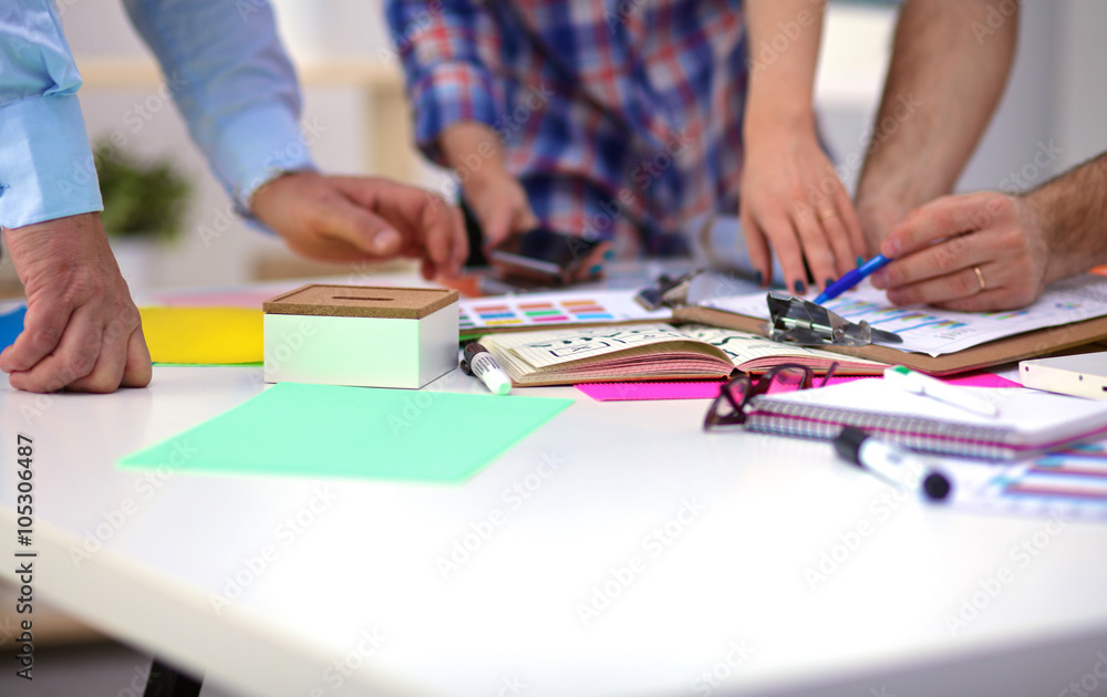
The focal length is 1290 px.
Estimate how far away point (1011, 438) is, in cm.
67.9
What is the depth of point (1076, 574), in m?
0.589
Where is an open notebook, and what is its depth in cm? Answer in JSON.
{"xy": [650, 354], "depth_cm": 87.2}
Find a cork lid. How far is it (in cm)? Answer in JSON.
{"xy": [361, 301], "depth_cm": 87.7}
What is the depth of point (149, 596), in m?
0.598
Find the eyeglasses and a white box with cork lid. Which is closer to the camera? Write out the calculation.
Eyeglasses: pixel (756, 388), depth ≈ 77.6 cm
White box with cork lid: pixel (360, 334), depth ≈ 85.7 cm
Depths: 77.6 < 85.7
Closer: eyeglasses
